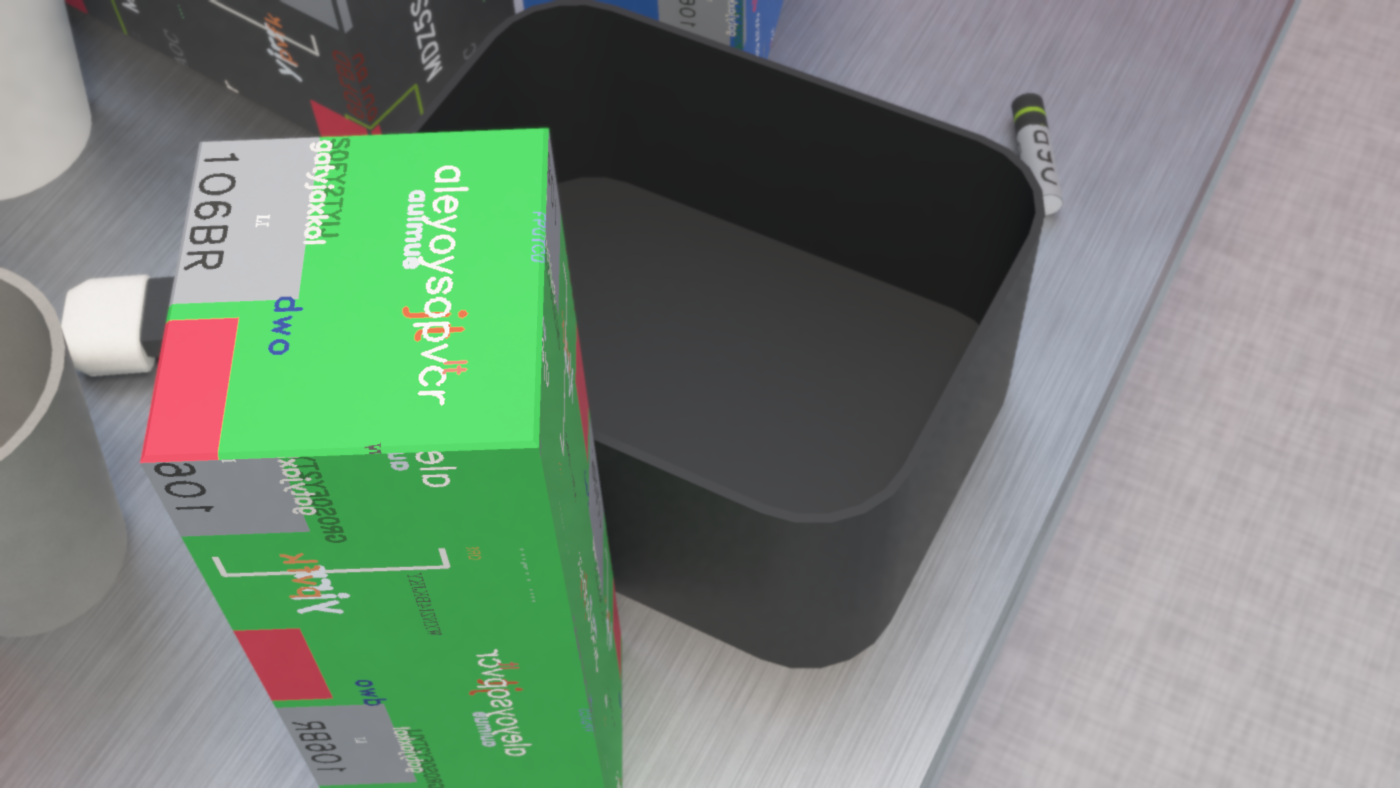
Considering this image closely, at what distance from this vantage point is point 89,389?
51.6cm

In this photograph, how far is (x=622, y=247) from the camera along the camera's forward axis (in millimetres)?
537

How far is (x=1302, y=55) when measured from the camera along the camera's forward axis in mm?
1790

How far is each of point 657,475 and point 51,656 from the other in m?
0.183

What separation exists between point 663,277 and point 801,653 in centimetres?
13.6

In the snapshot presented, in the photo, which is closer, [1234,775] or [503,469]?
[503,469]

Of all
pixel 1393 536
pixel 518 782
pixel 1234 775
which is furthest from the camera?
pixel 1393 536

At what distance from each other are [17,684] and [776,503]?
0.211m

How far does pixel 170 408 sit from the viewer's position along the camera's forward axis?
266 mm

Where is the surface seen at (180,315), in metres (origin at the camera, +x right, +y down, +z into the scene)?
(-0.084, -0.013, 0.277)

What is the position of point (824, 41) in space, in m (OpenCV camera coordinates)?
(0.043, -0.121, 0.591)

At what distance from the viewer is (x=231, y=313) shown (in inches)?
10.89

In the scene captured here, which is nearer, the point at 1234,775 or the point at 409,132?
the point at 409,132

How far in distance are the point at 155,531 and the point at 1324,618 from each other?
3.808ft

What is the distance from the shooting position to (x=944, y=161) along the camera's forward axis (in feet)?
1.549

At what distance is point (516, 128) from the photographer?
20.48 inches

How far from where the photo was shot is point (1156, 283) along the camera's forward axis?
1.731 ft
